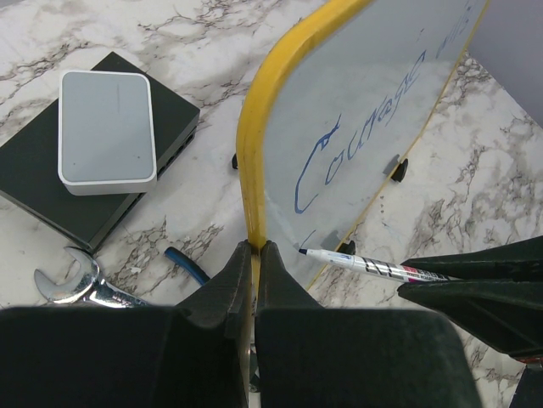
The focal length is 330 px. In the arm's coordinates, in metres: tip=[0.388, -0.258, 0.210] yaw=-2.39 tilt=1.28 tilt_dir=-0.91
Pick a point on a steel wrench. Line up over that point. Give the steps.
Steel wrench: at (72, 285)
Where the gripper would land: (259, 250)
Offset right in the picture: about -0.116 m
Offset up in the picture: about 0.007 m (measured parallel to the ground, though from here the point appears below the landing spot)
Picture right, in the arm's axes = (cos(yaw), sin(yaw)) = (cos(-2.39), sin(-2.39)) = (-0.731, -0.683)
Picture up, in the arm's axes = (-sin(yaw), cos(yaw)) = (0.683, -0.731)
Move = offset right * picture right + offset up * picture up = -0.116 * (-0.731, -0.683) + 0.007 * (0.683, -0.731) = (0.090, 0.074) m
Goal = tip + move = (0.388, -0.258) + (0.090, 0.074) = (0.478, -0.184) m
Distance to move = sqrt(0.090^2 + 0.074^2) = 0.117 m
Lined up before the move (within 0.02 m)? 0.117 >= 0.02, so no
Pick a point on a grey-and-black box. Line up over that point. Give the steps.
Grey-and-black box: at (106, 140)
Where the gripper would land: (259, 250)
Offset right in the picture: about -0.098 m
Offset up in the picture: about 0.111 m
Picture right, in the arm's axes = (cos(yaw), sin(yaw)) = (cos(-2.39), sin(-2.39)) = (-0.731, -0.683)
Picture up, in the arm's axes = (-sin(yaw), cos(yaw)) = (0.683, -0.731)
Move = offset right * picture right + offset up * picture up = -0.098 * (-0.731, -0.683) + 0.111 * (0.683, -0.731) = (0.147, -0.014) m
Goal = tip + move = (0.388, -0.258) + (0.147, -0.014) = (0.535, -0.272) m
Distance to move = sqrt(0.147^2 + (-0.014)^2) = 0.148 m
Lined up before the move (within 0.02 m)? 0.148 >= 0.02, so no
